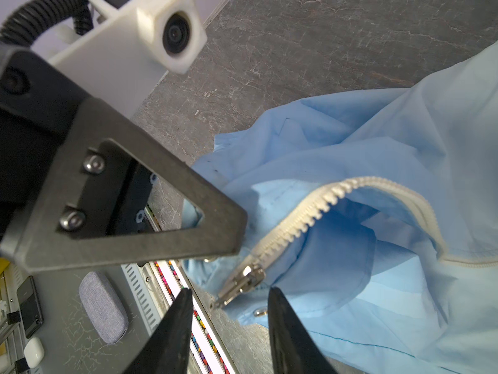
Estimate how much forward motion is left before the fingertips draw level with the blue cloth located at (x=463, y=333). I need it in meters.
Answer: 0.086
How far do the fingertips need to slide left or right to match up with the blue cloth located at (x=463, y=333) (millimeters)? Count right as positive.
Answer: 289
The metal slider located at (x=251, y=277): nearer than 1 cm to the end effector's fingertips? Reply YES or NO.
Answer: NO
